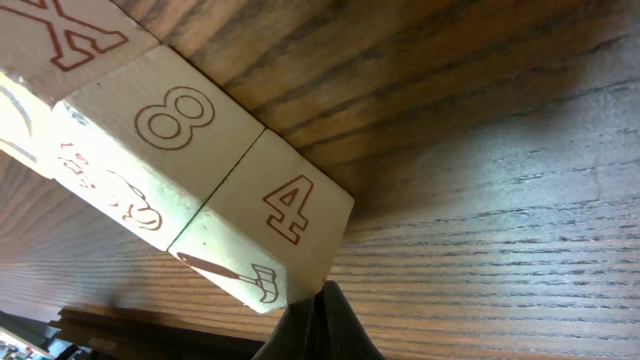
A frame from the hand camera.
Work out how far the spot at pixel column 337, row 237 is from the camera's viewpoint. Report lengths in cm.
8.0

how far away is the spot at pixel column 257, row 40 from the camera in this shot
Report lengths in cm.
6.9

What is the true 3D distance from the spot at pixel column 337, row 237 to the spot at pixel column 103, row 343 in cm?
29.5

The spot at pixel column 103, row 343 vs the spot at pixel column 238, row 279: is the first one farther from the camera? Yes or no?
Yes.

